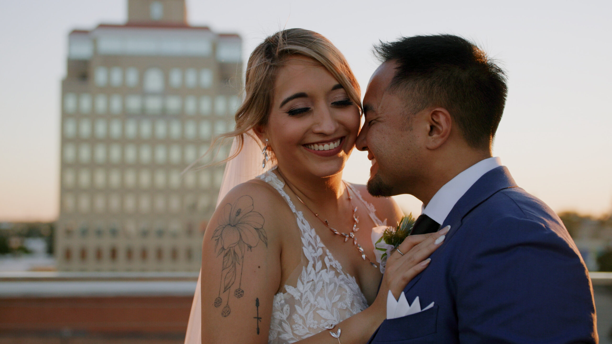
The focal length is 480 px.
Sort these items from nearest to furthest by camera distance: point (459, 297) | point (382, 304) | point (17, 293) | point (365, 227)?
point (459, 297), point (382, 304), point (365, 227), point (17, 293)

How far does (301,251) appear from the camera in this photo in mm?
2465

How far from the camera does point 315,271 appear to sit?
96.8 inches

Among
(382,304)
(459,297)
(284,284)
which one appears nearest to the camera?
(459,297)

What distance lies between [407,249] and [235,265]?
754 mm

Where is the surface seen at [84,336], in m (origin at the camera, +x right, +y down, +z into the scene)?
(-2.88, 2.15, 6.22)

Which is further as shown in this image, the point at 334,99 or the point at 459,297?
the point at 334,99

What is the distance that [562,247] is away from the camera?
58.5 inches

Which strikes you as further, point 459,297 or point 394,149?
point 394,149

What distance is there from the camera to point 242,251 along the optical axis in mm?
2131

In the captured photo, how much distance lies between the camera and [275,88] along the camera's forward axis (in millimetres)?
2551

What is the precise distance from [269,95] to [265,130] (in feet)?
0.80

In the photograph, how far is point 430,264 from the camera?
176 centimetres

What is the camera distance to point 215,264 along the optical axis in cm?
215

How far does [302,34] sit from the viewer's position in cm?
261

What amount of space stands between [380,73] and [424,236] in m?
0.83

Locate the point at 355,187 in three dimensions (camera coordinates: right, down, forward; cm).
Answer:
(35, 11, 340)

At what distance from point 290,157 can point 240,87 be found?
575mm

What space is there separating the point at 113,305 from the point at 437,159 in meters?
7.07

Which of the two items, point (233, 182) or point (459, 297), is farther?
point (233, 182)

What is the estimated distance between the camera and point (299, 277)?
2.40 metres

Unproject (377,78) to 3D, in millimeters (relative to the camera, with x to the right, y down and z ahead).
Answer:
(344, -453, 2309)

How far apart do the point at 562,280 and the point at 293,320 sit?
130 centimetres
